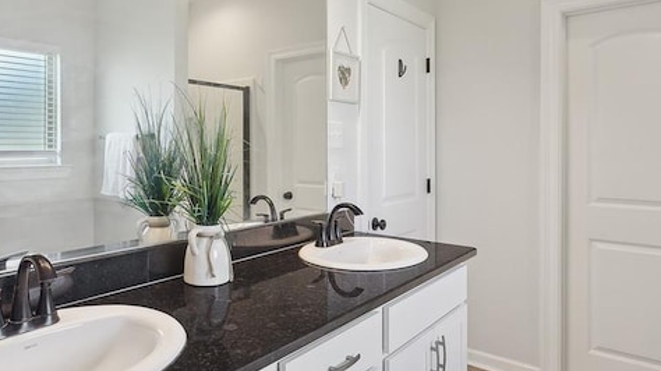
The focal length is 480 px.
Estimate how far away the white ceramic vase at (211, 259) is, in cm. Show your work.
Opposite edges: (208, 225), (208, 287)
Real size ≈ 17.0 cm
Size in the image = 287 - 225 = 62 px
Depth = focal length · real size / size in the image = 480 · 17.0 / 62 = 131.6 cm
